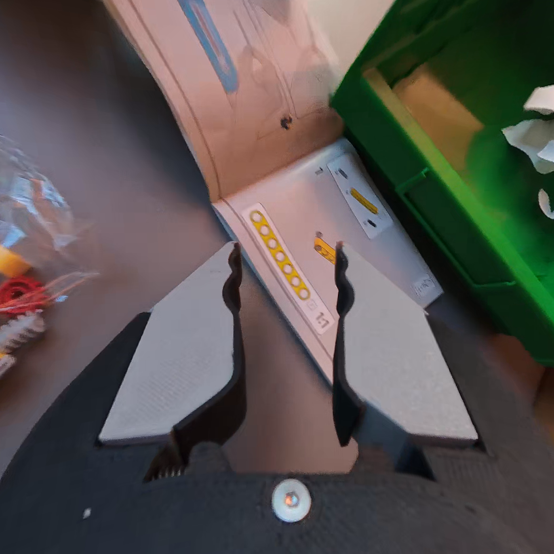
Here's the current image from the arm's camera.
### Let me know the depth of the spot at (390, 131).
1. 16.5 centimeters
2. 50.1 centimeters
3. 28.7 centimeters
1

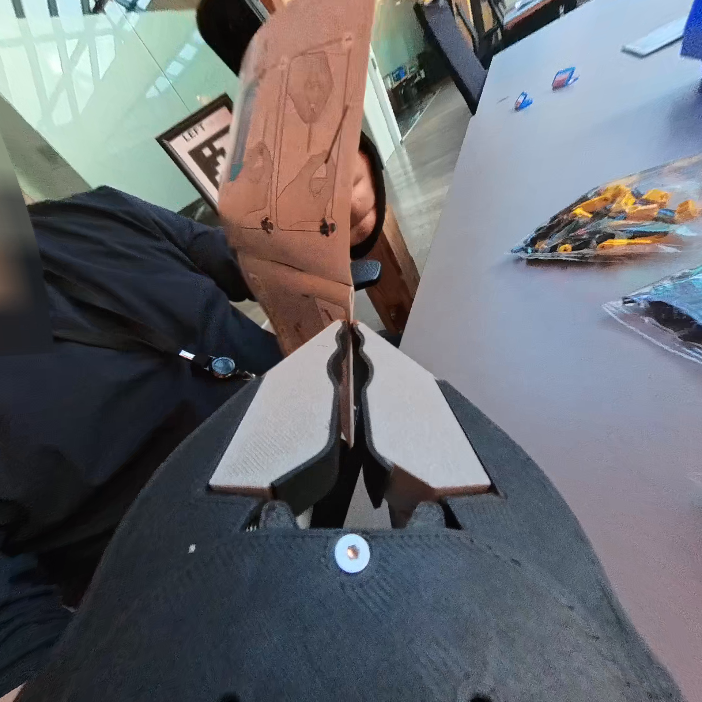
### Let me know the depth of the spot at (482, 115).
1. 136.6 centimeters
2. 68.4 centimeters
2

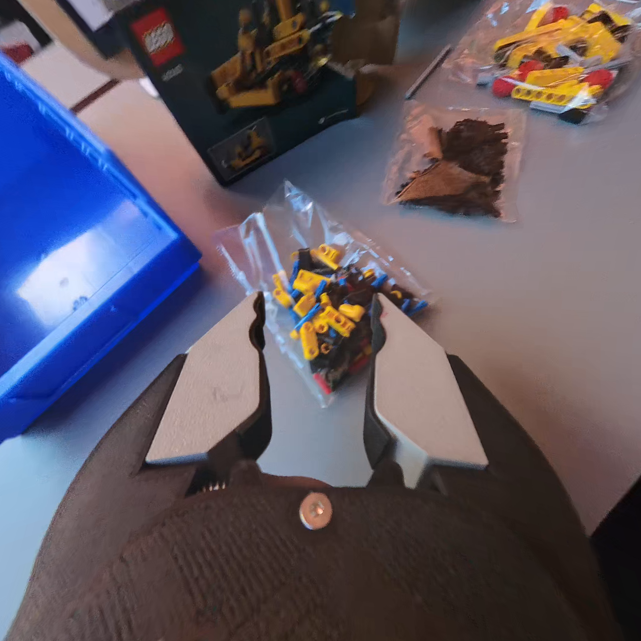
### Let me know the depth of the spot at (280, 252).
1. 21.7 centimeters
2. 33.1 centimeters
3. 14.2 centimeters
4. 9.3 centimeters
1

